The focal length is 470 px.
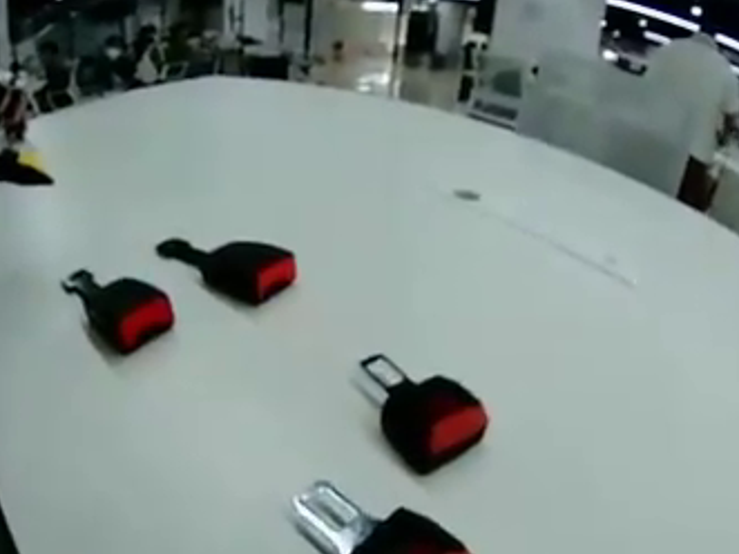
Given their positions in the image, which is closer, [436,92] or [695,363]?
[695,363]

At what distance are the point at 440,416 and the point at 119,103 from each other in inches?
62.60

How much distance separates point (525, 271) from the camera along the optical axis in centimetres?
46.5

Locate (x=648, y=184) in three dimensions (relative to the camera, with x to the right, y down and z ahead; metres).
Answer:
(0.667, -0.259, 0.992)

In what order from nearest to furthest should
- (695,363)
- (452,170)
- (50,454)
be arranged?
(50,454) < (695,363) < (452,170)

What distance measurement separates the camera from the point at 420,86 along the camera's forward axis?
5.200 metres

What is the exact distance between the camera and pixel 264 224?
501 mm

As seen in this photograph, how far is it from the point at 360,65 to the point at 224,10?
188.3 cm

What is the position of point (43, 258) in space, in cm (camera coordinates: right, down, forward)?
(-35.1, -4.0, 42.8)

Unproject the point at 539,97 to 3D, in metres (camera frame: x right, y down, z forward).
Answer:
(0.445, -0.499, 1.146)

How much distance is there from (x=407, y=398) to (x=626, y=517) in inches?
5.96

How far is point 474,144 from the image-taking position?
958 millimetres

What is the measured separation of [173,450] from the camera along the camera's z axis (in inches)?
9.32

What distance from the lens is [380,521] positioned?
19.4cm

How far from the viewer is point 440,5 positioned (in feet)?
16.275

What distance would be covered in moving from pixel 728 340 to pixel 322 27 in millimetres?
5860

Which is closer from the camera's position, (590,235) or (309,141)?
(590,235)

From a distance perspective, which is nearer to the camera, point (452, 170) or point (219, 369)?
point (219, 369)

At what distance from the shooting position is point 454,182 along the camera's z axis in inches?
27.30

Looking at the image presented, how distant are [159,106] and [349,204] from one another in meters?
0.999

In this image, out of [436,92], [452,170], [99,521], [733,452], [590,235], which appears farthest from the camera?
[436,92]

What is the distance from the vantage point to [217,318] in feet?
1.140

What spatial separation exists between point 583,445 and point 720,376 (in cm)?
21.8
